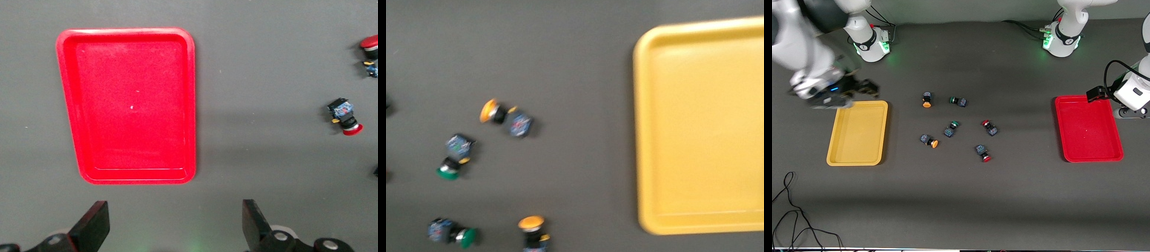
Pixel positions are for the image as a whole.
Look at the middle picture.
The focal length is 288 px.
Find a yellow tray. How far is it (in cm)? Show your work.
Pixel: (719, 122)
Edges: (719, 20), (726, 232)
Apparent span = sqrt((726 - 719)**2 + (232 - 20)**2) = 212 px
Actual span ~ 33.6 cm
Depth = focal length * actual span / apparent span = 288 * 33.6 / 212 = 45.6 cm
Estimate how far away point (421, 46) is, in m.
0.485
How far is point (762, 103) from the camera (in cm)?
45.3
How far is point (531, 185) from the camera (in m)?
0.526
